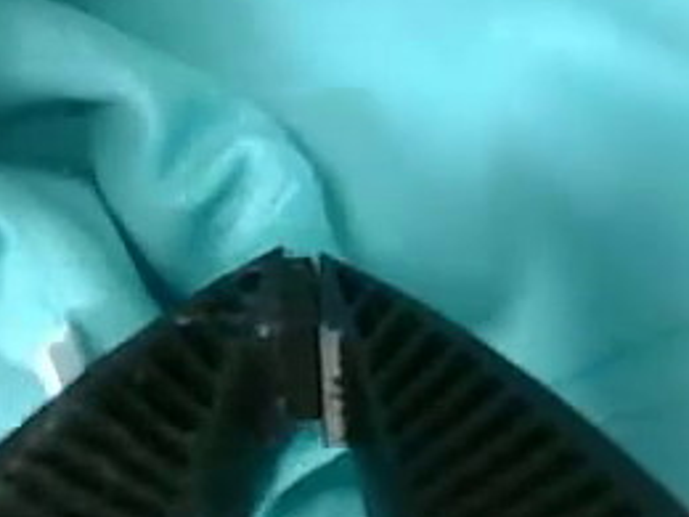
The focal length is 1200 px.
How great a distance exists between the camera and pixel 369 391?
0.371ft

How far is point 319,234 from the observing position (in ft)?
0.511

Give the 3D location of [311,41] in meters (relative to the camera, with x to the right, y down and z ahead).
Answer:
(-0.004, -0.027, 0.147)

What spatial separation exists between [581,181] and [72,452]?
0.244 feet

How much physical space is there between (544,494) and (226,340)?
0.118 ft

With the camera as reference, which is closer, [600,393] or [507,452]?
[507,452]

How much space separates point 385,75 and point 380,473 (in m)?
0.059

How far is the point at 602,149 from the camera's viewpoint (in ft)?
0.481

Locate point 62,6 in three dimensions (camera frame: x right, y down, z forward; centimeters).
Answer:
(-3.5, -3.1, 14.8)

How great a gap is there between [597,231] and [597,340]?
0.016 metres

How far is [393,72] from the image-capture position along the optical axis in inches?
5.80

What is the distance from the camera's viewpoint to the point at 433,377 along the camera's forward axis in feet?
0.373

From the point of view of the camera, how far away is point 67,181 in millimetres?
153

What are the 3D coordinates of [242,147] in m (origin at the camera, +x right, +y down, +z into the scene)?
(-0.013, -0.014, 0.151)

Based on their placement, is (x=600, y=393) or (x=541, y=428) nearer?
(x=541, y=428)

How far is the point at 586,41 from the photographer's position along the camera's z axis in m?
0.139

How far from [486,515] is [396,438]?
13 millimetres

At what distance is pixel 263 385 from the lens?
0.399 feet

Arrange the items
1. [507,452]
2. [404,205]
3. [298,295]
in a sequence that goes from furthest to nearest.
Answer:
[404,205] → [298,295] → [507,452]

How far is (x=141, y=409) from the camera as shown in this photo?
0.108m

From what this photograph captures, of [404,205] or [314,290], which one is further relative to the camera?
[404,205]

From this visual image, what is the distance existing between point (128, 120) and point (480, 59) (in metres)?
0.045

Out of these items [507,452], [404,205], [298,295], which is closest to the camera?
[507,452]
